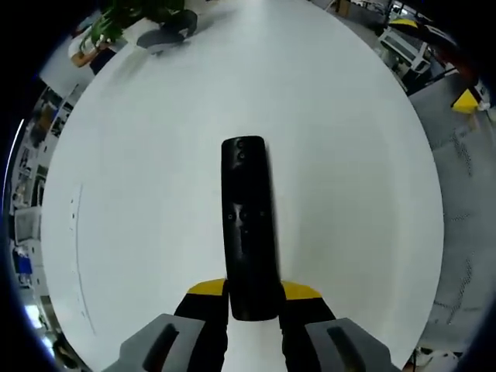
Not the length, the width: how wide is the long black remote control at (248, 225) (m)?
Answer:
Looks like 0.037 m.
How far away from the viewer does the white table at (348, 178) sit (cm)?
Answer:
13.8 cm or so.
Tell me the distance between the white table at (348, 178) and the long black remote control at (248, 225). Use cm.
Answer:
Approximately 10.4 cm.
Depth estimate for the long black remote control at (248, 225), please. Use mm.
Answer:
Estimated at 112 mm.
